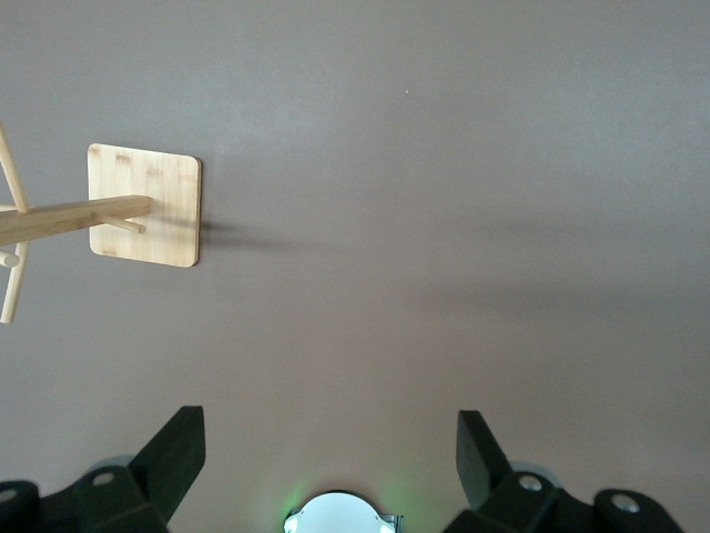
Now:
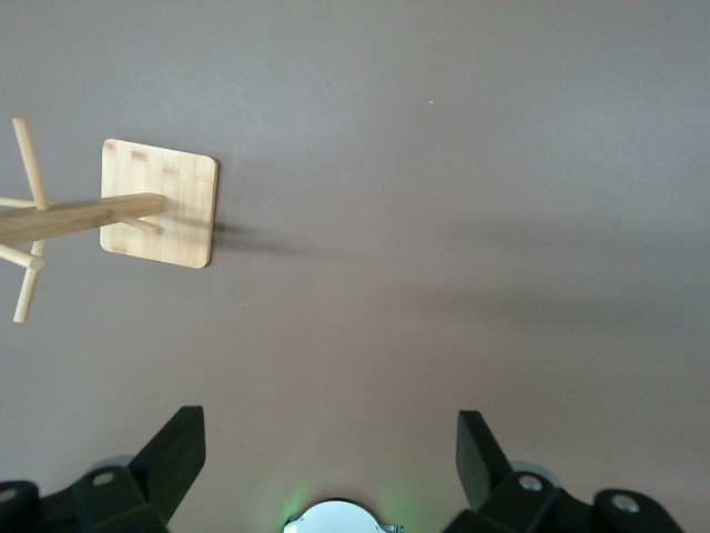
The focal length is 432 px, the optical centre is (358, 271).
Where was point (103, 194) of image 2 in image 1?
[90, 198]
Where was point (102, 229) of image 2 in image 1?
[91, 232]
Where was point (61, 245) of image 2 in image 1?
[53, 251]
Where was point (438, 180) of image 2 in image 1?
[419, 169]
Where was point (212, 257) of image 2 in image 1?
[200, 255]
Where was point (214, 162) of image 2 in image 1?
[197, 162]
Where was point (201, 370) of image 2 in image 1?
[195, 368]
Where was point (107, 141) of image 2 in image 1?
[91, 146]
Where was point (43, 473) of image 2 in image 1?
[43, 474]
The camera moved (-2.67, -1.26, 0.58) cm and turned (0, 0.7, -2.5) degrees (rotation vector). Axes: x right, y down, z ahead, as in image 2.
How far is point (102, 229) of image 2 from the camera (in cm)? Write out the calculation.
In image 1: (91, 232)
Lens distortion: small
Corrected for the turn = (91, 232) rotated by (0, -0.7, 2.5) degrees = (86, 220)
Parallax in x = 86 - 102 = -16 px
Pixels from centre = 86 - 358 = -272 px
Depth = (focal length * move right - pixels from centre * move ahead) / parallax = (432 * (-2.67) - (-272) * 0.58) / (-16) = (-1153.44 - (-157.76)) / (-16) = -995.68 / (-16) = 62.2 cm
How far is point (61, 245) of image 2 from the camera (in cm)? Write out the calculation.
In image 1: (53, 251)
Lens distortion: small
Corrected for the turn = (53, 251) rotated by (0, -0.7, 2.5) degrees = (46, 237)
Parallax in x = 46 - 61 = -15 px
Pixels from centre = 46 - 358 = -312 px
Depth = (focal length * move right - pixels from centre * move ahead) / parallax = (432 * (-2.67) - (-312) * 0.58) / (-15) = (-1153.44 - (-180.96)) / (-15) = -972.48 / (-15) = 64.8 cm
